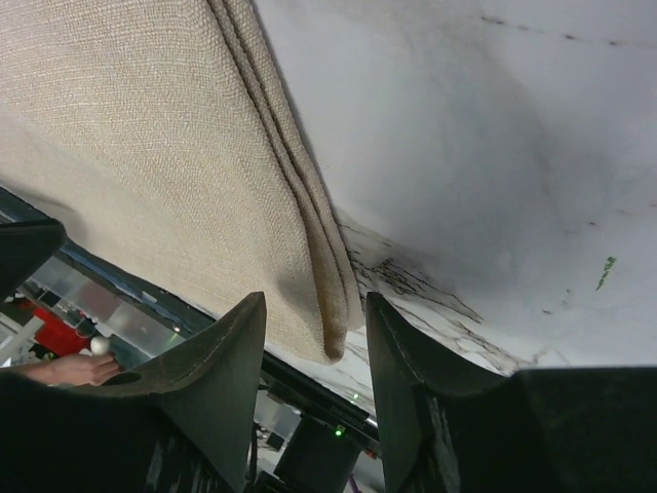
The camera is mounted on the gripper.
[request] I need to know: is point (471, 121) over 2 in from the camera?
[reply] yep
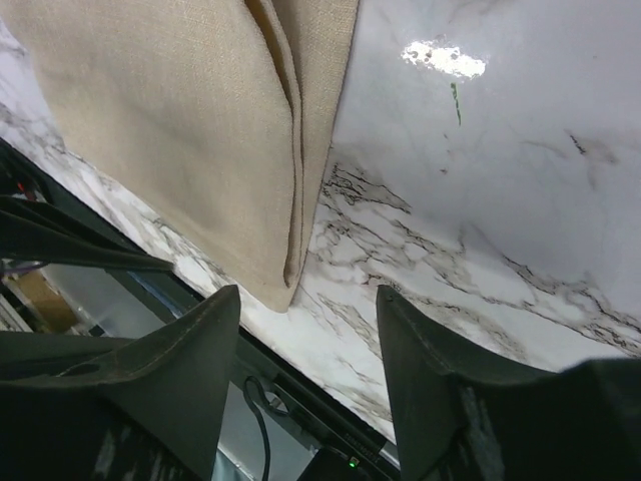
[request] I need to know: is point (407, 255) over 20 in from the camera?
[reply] nope
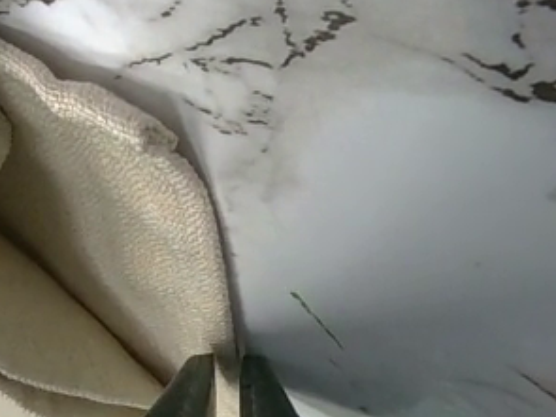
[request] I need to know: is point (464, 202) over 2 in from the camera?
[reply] yep
